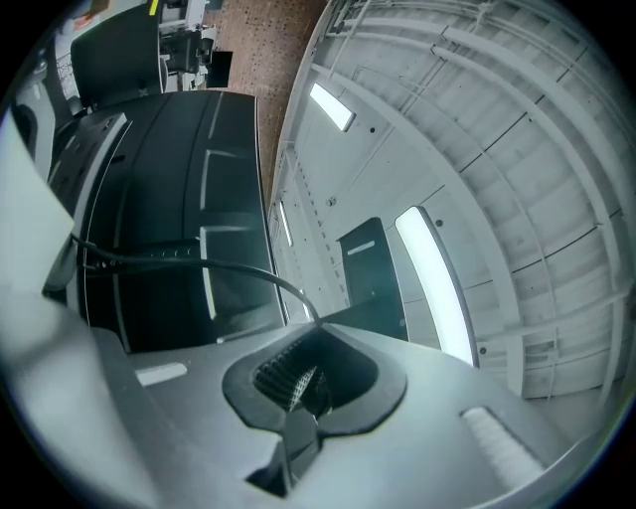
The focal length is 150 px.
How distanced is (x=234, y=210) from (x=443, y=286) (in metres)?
0.873

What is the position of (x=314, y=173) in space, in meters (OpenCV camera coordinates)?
(-0.112, -1.349, 2.408)

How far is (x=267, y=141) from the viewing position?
2822 mm

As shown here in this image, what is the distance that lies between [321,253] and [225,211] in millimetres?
2245

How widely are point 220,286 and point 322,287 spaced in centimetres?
243.3

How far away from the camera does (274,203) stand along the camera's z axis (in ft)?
13.066

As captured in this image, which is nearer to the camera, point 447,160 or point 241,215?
point 241,215

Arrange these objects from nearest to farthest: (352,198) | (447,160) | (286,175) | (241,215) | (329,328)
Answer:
(329,328)
(241,215)
(447,160)
(352,198)
(286,175)

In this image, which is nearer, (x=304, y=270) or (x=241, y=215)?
(x=241, y=215)

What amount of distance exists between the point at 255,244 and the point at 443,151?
4.351ft

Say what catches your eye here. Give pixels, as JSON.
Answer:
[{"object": "cable", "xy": [206, 263]}]

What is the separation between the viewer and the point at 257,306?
0.209m

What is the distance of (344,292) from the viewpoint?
2.092 m

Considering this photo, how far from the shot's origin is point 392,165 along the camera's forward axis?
3.847 feet

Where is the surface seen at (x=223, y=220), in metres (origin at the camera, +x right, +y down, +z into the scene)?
(-0.151, -0.048, 0.204)

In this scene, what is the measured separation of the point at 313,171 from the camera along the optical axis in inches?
95.75

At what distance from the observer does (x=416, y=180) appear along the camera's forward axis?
1006 millimetres

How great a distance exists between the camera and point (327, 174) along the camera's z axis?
6.850ft
